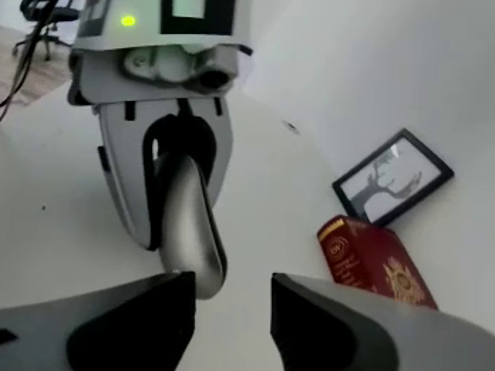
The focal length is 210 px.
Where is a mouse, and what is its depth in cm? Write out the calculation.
Position in the image: (185, 212)
Edges: (161, 236), (215, 222)
Size in the image = √((215 − 161)² + (236 − 222)²) = 56 px
Real size ≈ 3.6 cm
Distance from the camera = focal length × real size / size in the image = 210 × 3.6 / 56 = 13.5 cm
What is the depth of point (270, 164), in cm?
39.5
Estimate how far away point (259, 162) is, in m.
0.377
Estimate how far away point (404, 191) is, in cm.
33.1
